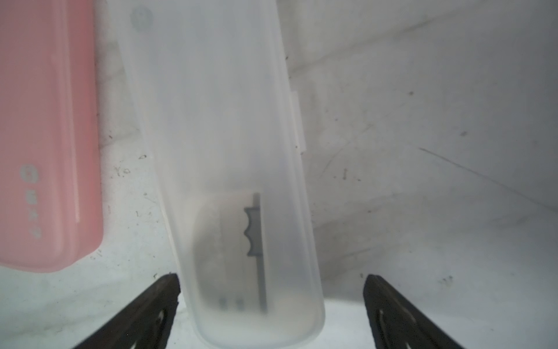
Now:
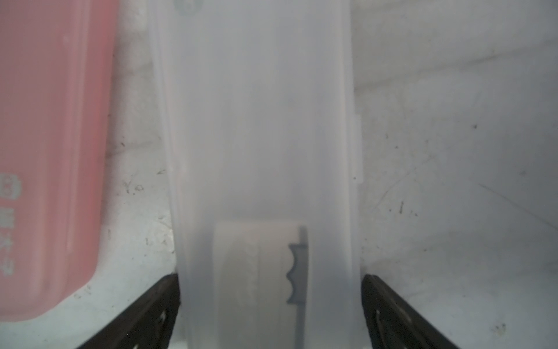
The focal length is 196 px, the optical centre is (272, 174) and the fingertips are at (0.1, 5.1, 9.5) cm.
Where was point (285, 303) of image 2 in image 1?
[245, 256]
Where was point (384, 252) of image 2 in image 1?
[332, 215]
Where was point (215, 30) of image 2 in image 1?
[168, 35]
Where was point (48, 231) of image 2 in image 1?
[64, 207]
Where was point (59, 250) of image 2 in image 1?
[73, 221]
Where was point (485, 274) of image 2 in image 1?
[429, 231]
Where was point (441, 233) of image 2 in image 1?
[383, 195]
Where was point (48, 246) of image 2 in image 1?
[65, 218]
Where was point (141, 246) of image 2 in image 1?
[133, 217]
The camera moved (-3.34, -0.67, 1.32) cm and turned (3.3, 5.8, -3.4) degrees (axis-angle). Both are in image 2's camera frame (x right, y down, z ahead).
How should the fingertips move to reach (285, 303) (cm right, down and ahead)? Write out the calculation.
Same point in image 1: (245, 256)
Lens distortion: small
Without the rotation = (245, 256) rotated by (-3.3, -5.8, 3.4) degrees = (218, 269)
Disparity in x = 218 - 285 = -67 px
Pixels from centre = 218 - 272 = -54 px
Depth = (focal length * move right - pixels from centre * move ahead) / disparity = (196 * (-3.34) - (-54) * 1.32) / (-67) = (-654.64 - (-71.28)) / (-67) = -583.36 / (-67) = 8.7 cm
Right of the camera: about 0.6 cm
Down from the camera: about 5.4 cm
Offset = (right, down, depth) - fingertips = (0.6, 5.4, 8.7) - (0.1, 5.1, 9.5) = (0.5, 0.3, -0.8) cm
If I closed now, would that point be between the fingertips? yes
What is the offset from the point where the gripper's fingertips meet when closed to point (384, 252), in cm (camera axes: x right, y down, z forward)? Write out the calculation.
Same point in image 1: (332, 215)
Lens distortion: small
Without the rotation = (332, 215) rotated by (-3.3, -5.8, 3.4) degrees = (309, 229)
Disparity in x = 309 - 384 = -75 px
Pixels from centre = 309 - 272 = 37 px
Depth = (focal length * move right - pixels from centre * move ahead) / disparity = (196 * (-3.34) - 37 * 1.32) / (-75) = (-654.64 - 48.84) / (-75) = -703.48 / (-75) = 9.4 cm
Right of the camera: about 5.4 cm
Down from the camera: about 3.5 cm
Offset = (right, down, depth) - fingertips = (5.4, 3.5, 9.4) - (0.1, 5.1, 9.5) = (5.3, -1.6, -0.1) cm
If I closed now, would that point be between the fingertips? no
